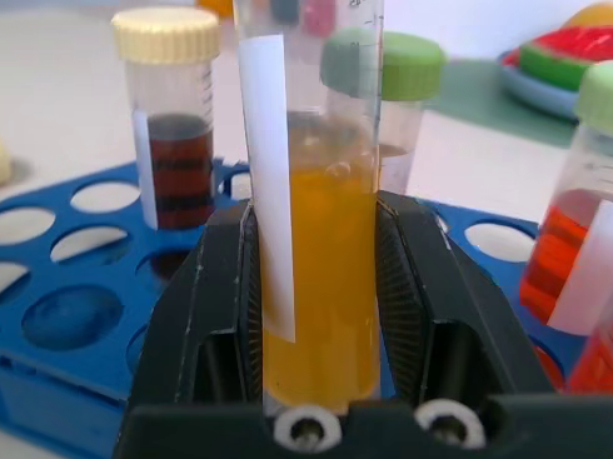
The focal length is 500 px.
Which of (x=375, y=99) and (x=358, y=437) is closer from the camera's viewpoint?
(x=358, y=437)

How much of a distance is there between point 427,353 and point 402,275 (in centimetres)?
1.3

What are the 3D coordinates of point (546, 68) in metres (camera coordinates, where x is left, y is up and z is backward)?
(-0.201, 0.136, -0.422)

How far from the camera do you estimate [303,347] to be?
100 mm

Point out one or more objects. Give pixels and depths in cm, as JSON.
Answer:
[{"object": "yellow tube", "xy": [310, 257], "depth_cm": 9.2}]

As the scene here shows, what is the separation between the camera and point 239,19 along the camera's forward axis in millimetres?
82

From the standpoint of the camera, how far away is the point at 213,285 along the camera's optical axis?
7.3 cm

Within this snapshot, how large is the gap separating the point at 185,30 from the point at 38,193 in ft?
0.324

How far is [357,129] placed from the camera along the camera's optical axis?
85mm

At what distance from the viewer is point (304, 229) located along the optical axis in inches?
3.52

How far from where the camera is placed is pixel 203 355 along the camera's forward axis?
0.211 feet

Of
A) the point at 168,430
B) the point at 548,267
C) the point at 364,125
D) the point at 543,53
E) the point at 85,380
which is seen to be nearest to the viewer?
the point at 168,430

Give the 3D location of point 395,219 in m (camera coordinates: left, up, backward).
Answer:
(-0.016, 0.002, -0.092)

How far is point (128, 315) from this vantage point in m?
0.142

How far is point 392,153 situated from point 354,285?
0.064 meters

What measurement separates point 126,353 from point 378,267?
0.247ft

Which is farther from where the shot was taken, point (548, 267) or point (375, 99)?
point (548, 267)

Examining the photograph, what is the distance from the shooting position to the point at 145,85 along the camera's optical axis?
0.156m
